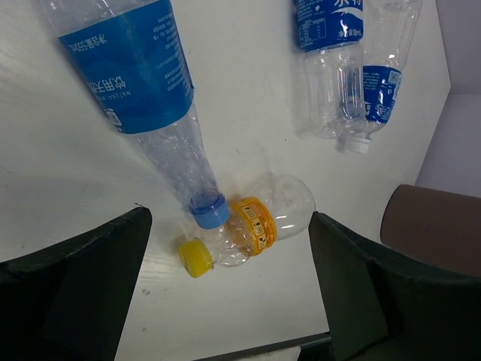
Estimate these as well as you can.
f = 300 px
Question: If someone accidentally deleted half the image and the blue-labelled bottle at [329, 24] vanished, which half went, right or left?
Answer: right

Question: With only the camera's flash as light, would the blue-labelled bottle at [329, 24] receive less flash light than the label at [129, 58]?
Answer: yes

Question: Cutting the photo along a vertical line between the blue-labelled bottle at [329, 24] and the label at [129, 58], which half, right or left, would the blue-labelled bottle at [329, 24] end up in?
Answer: right

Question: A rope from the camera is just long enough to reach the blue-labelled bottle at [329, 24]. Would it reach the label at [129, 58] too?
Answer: yes

